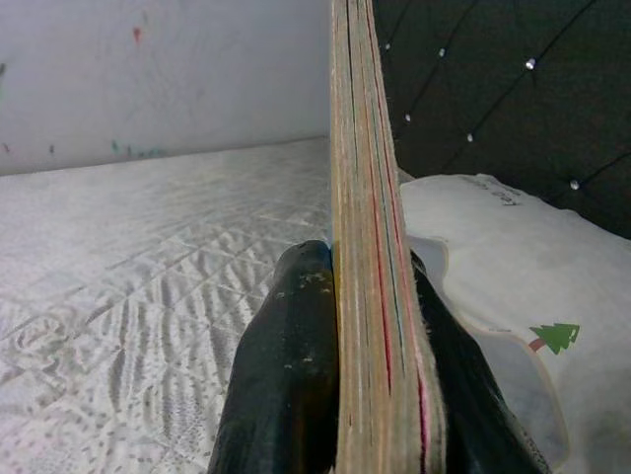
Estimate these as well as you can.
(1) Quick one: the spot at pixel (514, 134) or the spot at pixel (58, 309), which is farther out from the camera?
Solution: spot at pixel (514, 134)
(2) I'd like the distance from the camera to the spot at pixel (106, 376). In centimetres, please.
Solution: 55.7
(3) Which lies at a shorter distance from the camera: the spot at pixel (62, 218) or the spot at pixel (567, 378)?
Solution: spot at pixel (567, 378)
